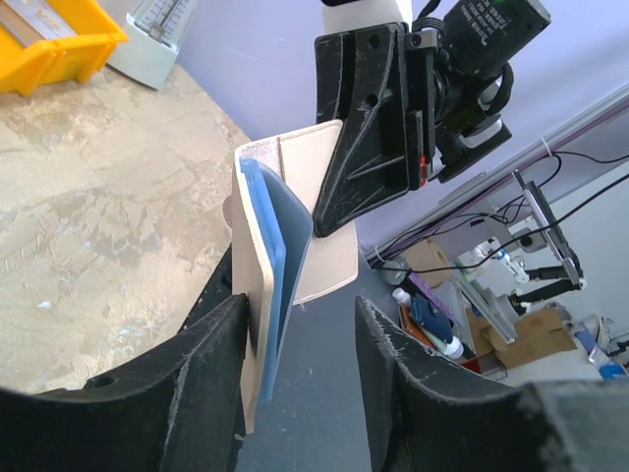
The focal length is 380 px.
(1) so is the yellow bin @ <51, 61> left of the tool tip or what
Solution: yes
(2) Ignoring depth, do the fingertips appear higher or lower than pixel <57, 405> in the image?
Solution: higher
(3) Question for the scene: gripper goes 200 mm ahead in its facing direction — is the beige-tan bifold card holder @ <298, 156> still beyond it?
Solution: no
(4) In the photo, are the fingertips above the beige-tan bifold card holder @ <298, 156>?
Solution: no
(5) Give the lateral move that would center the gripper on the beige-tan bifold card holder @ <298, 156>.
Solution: left by 3 mm
